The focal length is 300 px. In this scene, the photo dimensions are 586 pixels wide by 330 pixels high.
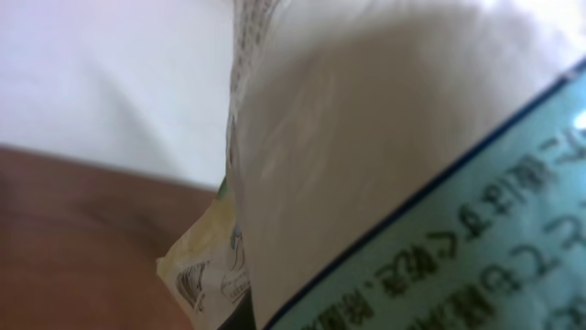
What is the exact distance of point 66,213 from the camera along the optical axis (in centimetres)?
45.8

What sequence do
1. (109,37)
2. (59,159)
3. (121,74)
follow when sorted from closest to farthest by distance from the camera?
(109,37)
(121,74)
(59,159)

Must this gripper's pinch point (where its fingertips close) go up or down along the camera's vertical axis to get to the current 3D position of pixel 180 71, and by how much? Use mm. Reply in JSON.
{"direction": "up", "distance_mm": 179}

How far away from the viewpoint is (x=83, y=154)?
1.724ft

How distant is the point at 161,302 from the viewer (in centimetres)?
43.8

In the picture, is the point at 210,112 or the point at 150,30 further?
the point at 210,112

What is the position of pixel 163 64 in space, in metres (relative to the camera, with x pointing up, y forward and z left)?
(0.152, 0.445, 0.198)

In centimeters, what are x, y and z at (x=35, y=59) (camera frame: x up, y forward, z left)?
(14.7, 40.6, 35.8)

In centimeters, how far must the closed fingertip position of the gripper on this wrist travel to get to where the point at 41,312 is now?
43.9

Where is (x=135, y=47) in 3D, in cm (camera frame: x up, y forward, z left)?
(16.9, 42.0, 22.7)

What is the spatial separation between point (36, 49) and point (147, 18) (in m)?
0.156

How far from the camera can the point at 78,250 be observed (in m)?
0.431

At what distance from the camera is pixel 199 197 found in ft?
1.998

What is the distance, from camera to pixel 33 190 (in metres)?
0.456

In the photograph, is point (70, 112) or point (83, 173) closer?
point (70, 112)

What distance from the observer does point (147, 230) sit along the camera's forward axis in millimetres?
504

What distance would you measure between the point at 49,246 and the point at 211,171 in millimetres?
282

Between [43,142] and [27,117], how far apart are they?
0.049 metres

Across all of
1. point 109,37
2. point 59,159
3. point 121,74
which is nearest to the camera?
point 109,37

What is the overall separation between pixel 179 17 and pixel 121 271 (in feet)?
1.235

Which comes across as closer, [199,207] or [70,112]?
[70,112]

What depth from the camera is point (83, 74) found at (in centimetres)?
43.2

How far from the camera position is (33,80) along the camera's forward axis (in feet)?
1.391

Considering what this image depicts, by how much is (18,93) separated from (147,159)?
20.3cm

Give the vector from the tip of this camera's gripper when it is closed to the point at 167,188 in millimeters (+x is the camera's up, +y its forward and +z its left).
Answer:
(-10, 489, 251)

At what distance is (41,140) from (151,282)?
30.3 centimetres
